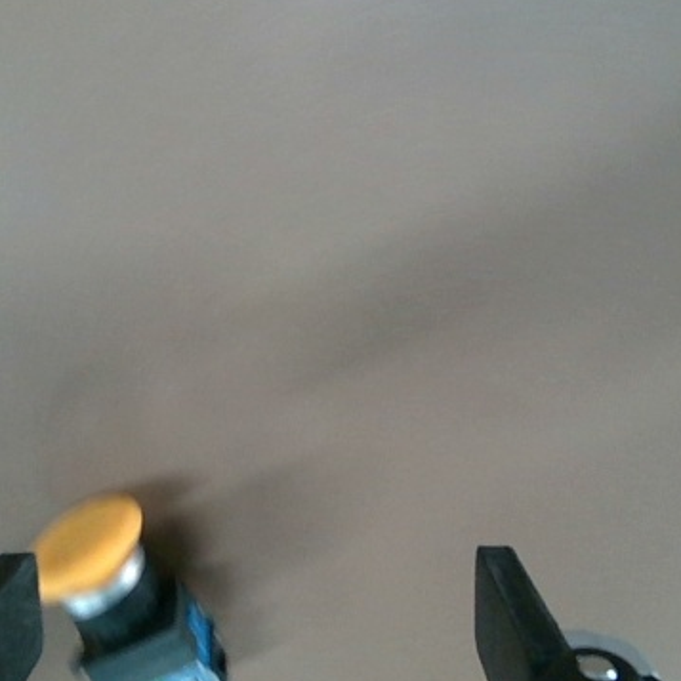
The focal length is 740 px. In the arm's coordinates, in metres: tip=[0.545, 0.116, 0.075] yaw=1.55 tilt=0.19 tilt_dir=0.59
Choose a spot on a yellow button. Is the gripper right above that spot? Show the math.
Yellow button: at (84, 546)
Spot straight below the gripper: (249, 413)
Gap right in the picture ≈ -0.052 m
Gap up in the picture ≈ -0.031 m
Picture right, in the arm's axes = (cos(yaw), sin(yaw)) = (cos(1.55), sin(1.55)) = (0.021, 1.000)
Picture up, in the arm's axes = (-sin(yaw), cos(yaw)) = (-1.000, 0.021)
Move = gap right × picture right + gap up × picture up = -0.052 × (0.021, 1.000) + (-0.031) × (-1.000, 0.021) = (0.030, -0.053) m
Target = tip + move = (0.545, 0.116) + (0.030, -0.053) = (0.575, 0.063) m
Length of the move = √(0.030² + (-0.053)²) = 0.061 m
Lined up (within 0.02 m)? 0.061 ≥ 0.02, so no
